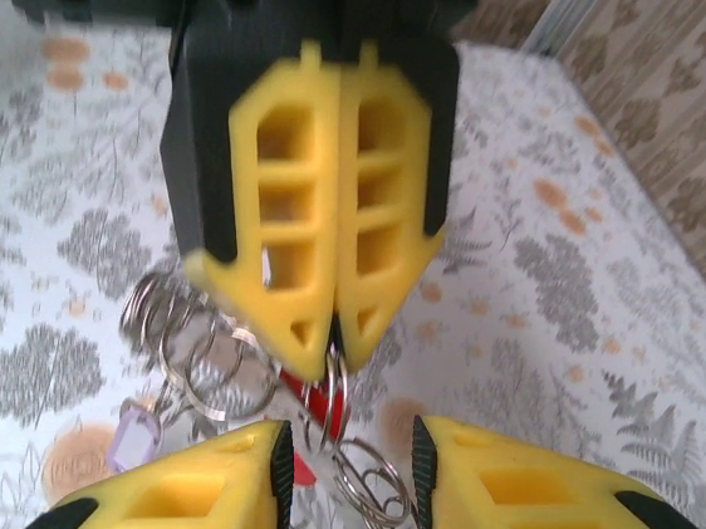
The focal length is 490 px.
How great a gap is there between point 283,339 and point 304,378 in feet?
0.04

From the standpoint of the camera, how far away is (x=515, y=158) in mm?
551

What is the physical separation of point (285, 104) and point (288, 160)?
13 millimetres

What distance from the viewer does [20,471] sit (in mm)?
252

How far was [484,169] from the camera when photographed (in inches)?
20.56

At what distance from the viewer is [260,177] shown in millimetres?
84

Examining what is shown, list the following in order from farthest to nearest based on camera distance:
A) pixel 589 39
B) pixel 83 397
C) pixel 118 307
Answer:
pixel 589 39 > pixel 118 307 > pixel 83 397

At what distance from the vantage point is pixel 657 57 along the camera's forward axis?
62.8cm

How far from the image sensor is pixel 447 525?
71 mm

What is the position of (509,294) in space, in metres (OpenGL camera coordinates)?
(0.137, -0.026, -0.431)

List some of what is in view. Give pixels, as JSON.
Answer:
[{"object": "hanging rings", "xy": [374, 490]}, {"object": "small red key", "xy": [317, 400]}, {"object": "pale purple tag", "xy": [138, 436]}]

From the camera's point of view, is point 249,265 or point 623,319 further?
point 623,319

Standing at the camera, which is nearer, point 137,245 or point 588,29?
point 137,245

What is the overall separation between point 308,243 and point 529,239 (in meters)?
0.43

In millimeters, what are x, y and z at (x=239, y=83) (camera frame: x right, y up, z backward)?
(-18, 29, -77)

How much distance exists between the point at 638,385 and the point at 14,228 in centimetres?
49.8

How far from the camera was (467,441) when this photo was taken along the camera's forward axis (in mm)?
80

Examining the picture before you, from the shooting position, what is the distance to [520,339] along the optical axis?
406 mm
